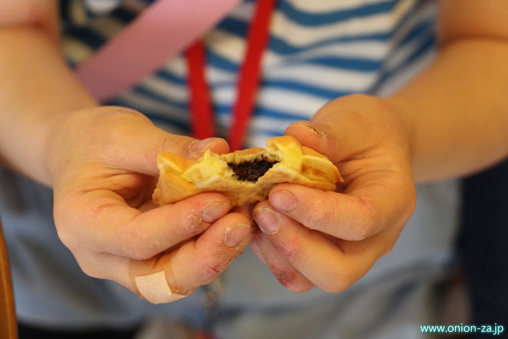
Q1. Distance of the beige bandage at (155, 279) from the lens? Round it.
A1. About 0.29 metres.

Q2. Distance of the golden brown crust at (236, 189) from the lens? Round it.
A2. About 0.29 metres.

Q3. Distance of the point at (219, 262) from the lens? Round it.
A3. About 0.28 metres.

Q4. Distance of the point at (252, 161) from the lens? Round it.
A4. About 0.29 metres.

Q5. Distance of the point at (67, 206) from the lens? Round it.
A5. About 0.29 metres.

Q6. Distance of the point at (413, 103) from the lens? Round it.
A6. About 0.37 metres.

